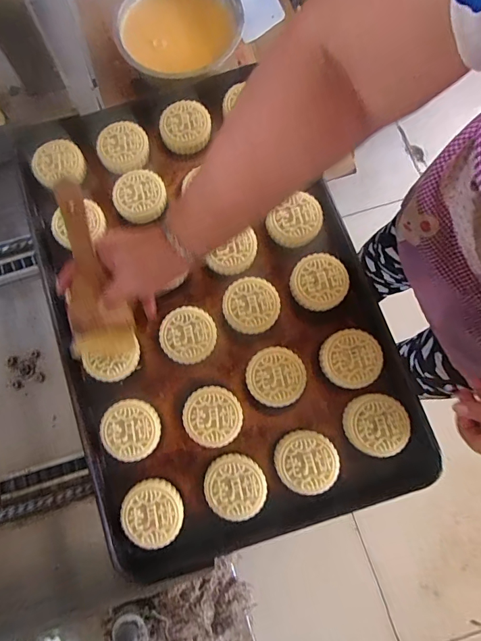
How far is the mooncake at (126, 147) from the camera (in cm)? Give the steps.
Edges: (122, 120), (122, 175)
Actual size ≈ 7.8 cm
Apparent size = 175 - 120 = 55 px
Focal length ≈ 390 px
Distance from the camera = focal length · actual size / apparent size = 390 · 7.8 / 55 = 55.3 cm
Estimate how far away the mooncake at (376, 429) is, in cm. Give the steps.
Edges: (342, 425), (411, 426)
Actual size ≈ 8.2 cm
Apparent size = √((411 - 342)² + (426 - 425)²) = 69 px
Distance from the camera = focal length · actual size / apparent size = 390 · 8.2 / 69 = 46.3 cm
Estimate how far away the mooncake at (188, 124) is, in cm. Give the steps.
Edges: (185, 99), (185, 156)
Actual size ≈ 8.2 cm
Apparent size = 156 - 99 = 57 px
Distance from the camera = focal length · actual size / apparent size = 390 · 8.2 / 57 = 56.1 cm
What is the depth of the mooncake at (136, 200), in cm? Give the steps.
Edges: (111, 196), (167, 196)
Actual size ≈ 7.8 cm
Apparent size = 167 - 111 = 56 px
Distance from the camera = focal length · actual size / apparent size = 390 · 7.8 / 56 = 54.3 cm
